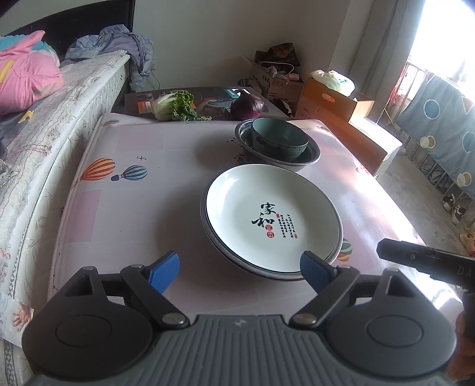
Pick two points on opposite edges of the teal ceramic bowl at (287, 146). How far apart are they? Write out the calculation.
Physical size ≈ 10.3 cm
Edges: (251, 130), (305, 147)
Size in pixels = sqrt((305 - 251)^2 + (147 - 130)^2) = 57 px
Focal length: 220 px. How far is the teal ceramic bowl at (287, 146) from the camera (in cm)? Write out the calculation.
Depth = focal length * physical size / size in pixels = 220 * 10.3 / 57 = 39.8 cm
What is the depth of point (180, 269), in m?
0.245
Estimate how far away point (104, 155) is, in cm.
35.7
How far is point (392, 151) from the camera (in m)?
0.876
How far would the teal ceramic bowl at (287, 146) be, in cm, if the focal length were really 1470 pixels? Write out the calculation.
Depth = focal length * physical size / size in pixels = 1470 * 10.3 / 57 = 265.6 cm
